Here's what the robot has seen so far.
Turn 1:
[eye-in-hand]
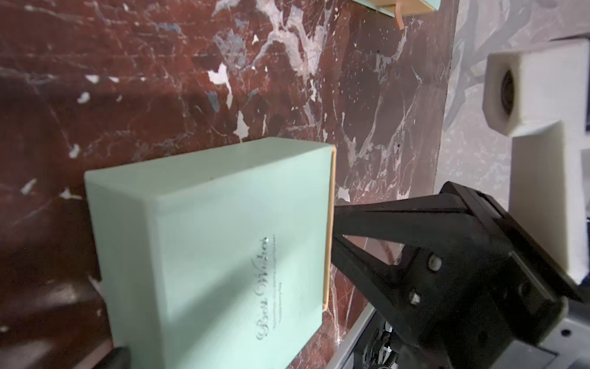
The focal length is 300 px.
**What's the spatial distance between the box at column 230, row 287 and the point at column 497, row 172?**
63.2cm

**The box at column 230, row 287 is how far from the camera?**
9.3cm

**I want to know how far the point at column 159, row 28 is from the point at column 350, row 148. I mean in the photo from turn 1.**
17.3cm

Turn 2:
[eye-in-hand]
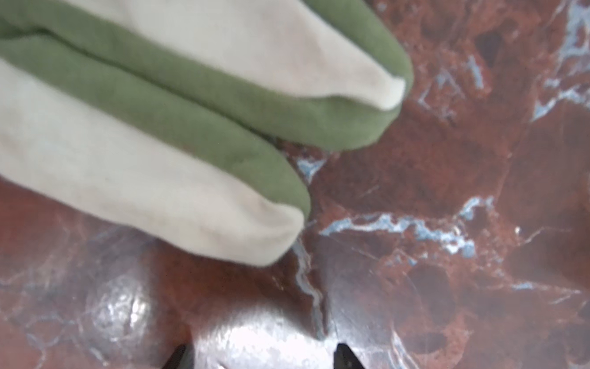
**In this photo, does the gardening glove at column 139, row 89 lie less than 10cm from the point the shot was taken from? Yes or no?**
yes

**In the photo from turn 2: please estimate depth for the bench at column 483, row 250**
10.9cm

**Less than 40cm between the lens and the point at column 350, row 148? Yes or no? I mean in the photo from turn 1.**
yes

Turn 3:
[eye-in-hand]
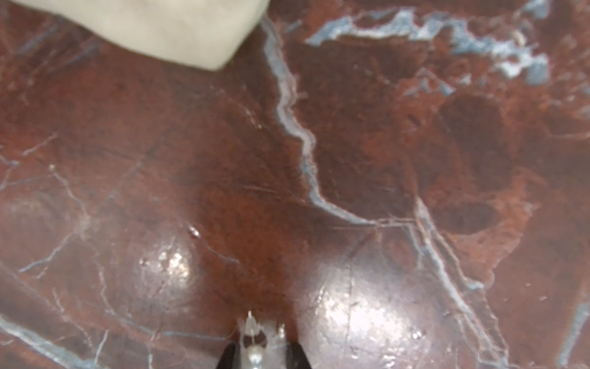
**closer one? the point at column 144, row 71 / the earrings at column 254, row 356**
the point at column 144, row 71

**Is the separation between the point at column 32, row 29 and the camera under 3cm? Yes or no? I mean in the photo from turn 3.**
no

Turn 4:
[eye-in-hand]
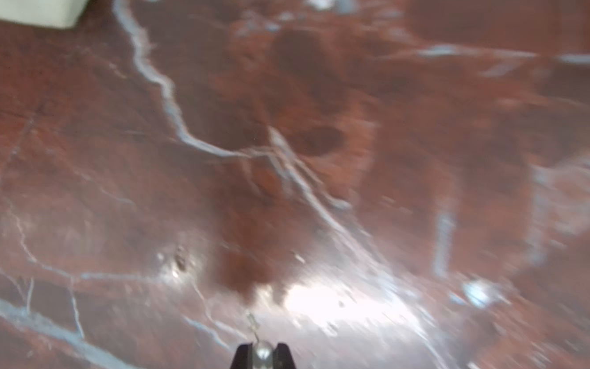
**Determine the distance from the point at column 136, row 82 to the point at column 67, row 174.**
3.7cm

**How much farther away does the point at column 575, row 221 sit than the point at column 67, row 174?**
2.1cm

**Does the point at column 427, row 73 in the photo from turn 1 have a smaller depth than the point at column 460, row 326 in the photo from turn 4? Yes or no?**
no

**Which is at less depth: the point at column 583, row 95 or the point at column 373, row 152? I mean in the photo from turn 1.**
the point at column 583, row 95

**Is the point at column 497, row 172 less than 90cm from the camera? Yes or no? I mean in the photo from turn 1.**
yes

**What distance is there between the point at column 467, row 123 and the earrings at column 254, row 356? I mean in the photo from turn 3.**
8.6cm

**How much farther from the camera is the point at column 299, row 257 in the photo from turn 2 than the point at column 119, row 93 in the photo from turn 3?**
2.6cm

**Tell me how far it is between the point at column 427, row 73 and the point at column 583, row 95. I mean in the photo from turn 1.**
33.0cm

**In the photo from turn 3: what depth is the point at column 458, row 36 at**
7.1cm

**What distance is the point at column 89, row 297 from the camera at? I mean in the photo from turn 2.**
8.0cm

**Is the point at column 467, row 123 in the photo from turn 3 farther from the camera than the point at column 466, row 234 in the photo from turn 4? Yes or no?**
no

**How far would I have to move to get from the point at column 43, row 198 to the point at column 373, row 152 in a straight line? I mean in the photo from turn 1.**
26.2cm

